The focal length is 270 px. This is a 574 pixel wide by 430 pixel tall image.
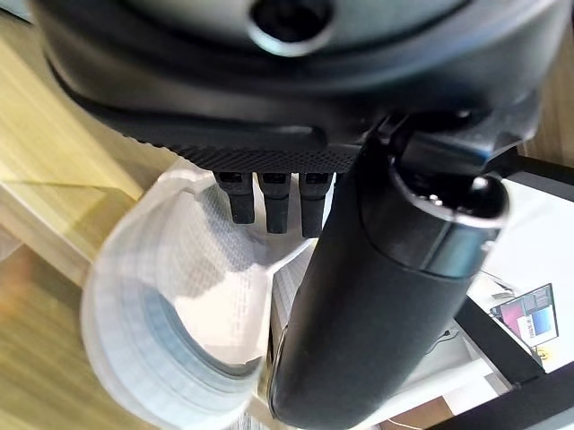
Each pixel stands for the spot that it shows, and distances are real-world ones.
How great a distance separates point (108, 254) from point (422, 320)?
122 millimetres

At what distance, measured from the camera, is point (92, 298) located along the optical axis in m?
0.108

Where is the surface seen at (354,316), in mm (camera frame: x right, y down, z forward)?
(13, 22, 66)

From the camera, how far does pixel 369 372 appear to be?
0.244 ft

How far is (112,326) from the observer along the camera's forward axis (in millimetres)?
109

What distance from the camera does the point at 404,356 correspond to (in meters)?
0.069

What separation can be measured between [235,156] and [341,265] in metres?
0.041

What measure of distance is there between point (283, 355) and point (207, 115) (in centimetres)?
8.0

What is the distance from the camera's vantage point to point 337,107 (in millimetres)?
50

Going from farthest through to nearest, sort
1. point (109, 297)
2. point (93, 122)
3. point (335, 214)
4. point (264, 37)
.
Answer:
1. point (93, 122)
2. point (109, 297)
3. point (335, 214)
4. point (264, 37)

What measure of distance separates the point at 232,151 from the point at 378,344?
6.2 centimetres

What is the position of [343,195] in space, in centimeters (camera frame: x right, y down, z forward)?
(1.0, -0.7, 6.3)

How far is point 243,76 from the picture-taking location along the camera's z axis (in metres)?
0.045

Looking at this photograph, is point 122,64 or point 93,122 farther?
point 93,122

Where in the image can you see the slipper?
[179,296]

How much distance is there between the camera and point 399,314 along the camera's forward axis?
6.2 cm

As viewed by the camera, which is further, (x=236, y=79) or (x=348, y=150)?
(x=348, y=150)

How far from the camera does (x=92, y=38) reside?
4.1cm
